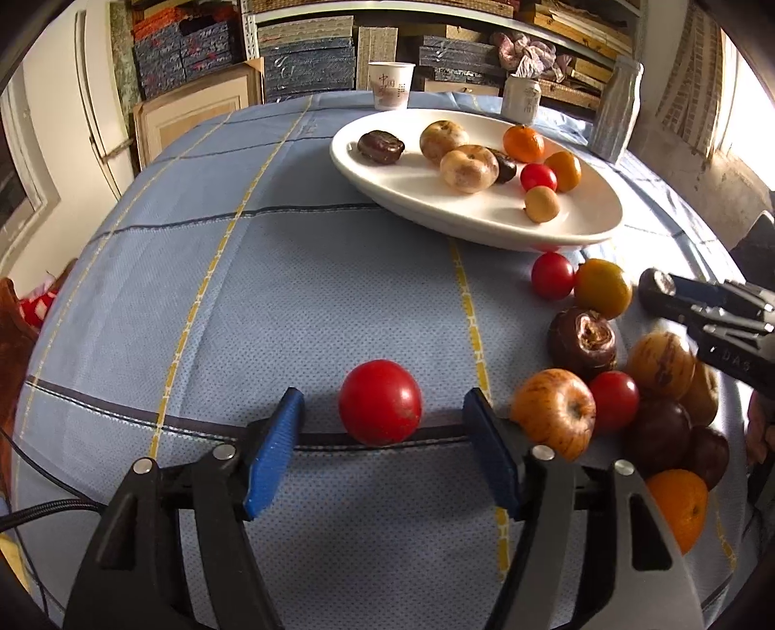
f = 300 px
Am I right that the red tomato @ (380, 399) is wider than 0.7 inches? Reply YES or NO. YES.
Tell me which of the orange fruit @ (523, 143) and the paper cup @ (388, 77) is more distant from the lens. The paper cup.
Along the viewing direction, how far away is the white plate @ (410, 186)? About 8.3 inches.
